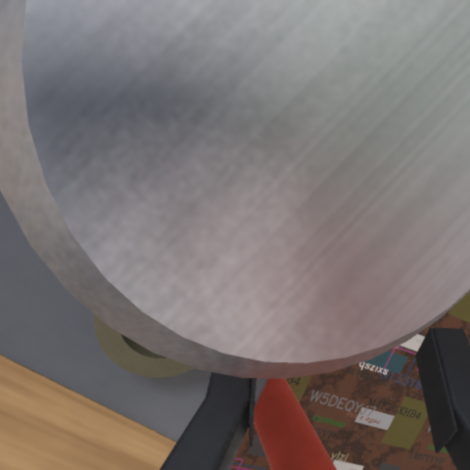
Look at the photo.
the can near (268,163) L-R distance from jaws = 0.7 in left.
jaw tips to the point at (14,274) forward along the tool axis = 1.0 in.
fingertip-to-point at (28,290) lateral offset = 4.3 in left.
